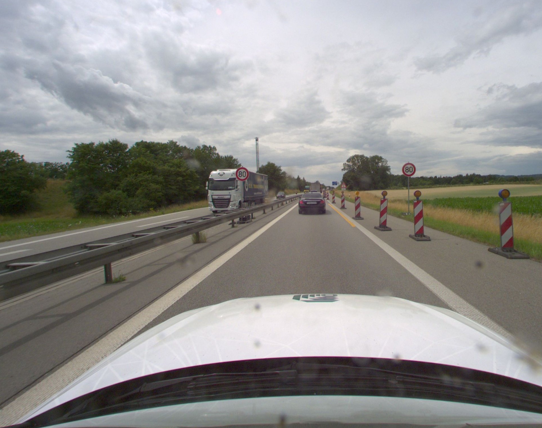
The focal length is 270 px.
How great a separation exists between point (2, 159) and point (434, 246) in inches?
3115

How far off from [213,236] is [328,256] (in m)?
5.96

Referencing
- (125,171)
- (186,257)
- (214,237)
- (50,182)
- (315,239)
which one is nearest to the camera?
(186,257)

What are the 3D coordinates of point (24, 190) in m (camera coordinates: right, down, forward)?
(-46.30, -4.80, 59.97)

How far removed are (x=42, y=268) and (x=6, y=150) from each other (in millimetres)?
77840

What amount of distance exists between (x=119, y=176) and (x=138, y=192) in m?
9.92

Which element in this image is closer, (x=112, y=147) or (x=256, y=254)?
(x=256, y=254)

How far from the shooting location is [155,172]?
6116 cm

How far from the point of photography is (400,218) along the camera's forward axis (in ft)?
44.7

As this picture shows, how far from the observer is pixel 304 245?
772 cm

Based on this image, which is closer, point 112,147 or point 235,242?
point 235,242

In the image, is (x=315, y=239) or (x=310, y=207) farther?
(x=310, y=207)

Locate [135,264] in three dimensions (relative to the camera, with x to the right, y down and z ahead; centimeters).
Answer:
(-323, 119, 743)

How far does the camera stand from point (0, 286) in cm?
374

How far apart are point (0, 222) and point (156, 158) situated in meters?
27.6

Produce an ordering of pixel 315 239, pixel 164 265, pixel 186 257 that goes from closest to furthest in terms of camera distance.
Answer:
pixel 164 265, pixel 186 257, pixel 315 239

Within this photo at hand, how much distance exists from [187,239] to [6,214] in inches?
2621

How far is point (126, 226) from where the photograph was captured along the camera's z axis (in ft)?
55.9

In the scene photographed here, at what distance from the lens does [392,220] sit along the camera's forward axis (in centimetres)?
1286

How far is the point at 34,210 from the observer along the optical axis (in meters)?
64.1

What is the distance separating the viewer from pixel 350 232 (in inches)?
381

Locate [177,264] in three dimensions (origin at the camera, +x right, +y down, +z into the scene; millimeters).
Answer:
(-2023, 1098, 6631)

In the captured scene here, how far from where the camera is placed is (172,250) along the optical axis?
8.96 meters
